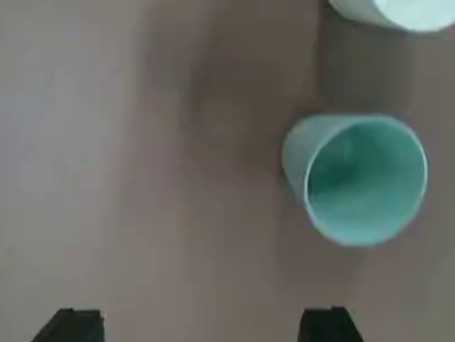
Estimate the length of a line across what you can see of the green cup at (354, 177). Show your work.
Real size ≈ 7.7 cm
Endpoints: (354, 114), (354, 245)
Size in pixels = 245 - 114 = 131 px
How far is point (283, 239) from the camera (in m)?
0.35
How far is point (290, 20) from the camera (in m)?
0.31
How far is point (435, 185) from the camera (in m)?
0.37
